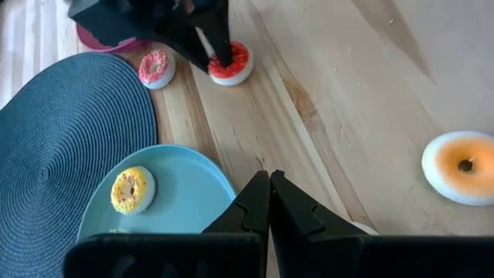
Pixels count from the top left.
The true width of the yellow donut at (128, 190) is 5 centimetres.
Along the camera's viewing axis, the yellow donut at (128, 190) is 25 centimetres out.
From the lens, the tiny pink donut at (157, 69) is about 30 centimetres away.
